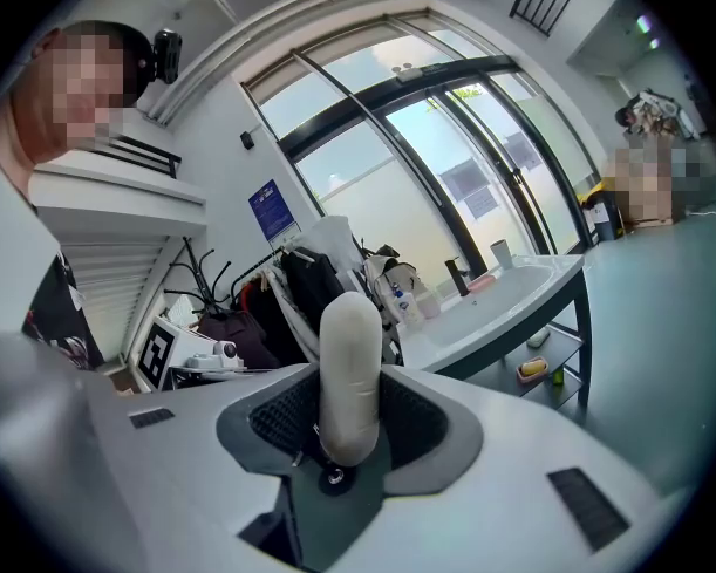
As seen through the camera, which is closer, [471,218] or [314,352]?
[314,352]

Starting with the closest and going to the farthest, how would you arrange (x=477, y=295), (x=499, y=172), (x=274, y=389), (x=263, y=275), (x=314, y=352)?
1. (x=274, y=389)
2. (x=477, y=295)
3. (x=314, y=352)
4. (x=263, y=275)
5. (x=499, y=172)

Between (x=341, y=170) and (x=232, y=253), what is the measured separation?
1313 millimetres

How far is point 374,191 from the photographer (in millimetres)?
1524

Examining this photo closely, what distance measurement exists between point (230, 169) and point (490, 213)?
255.3 centimetres

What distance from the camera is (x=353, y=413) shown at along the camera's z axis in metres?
0.08

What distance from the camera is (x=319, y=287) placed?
3.284 ft

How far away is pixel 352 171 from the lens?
5.050 feet

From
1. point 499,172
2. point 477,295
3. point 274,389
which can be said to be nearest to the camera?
point 274,389

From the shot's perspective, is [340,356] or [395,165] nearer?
[340,356]

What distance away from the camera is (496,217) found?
1370mm

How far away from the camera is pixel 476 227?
1.41m

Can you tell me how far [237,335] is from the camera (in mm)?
646

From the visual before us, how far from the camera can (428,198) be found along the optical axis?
1.42m

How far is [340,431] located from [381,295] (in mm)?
885

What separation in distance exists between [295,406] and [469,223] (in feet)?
5.96

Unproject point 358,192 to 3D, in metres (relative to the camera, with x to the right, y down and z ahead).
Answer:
(0.003, -0.885, 1.548)

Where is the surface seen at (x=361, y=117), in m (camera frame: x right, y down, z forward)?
(0.046, -1.740, 1.400)

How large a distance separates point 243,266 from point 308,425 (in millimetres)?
1653

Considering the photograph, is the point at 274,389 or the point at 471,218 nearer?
the point at 274,389

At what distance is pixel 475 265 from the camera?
4.608 feet

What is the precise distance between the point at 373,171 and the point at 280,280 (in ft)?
4.35

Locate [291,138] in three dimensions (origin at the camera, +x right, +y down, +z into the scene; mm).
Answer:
(-690, -1539, 1444)
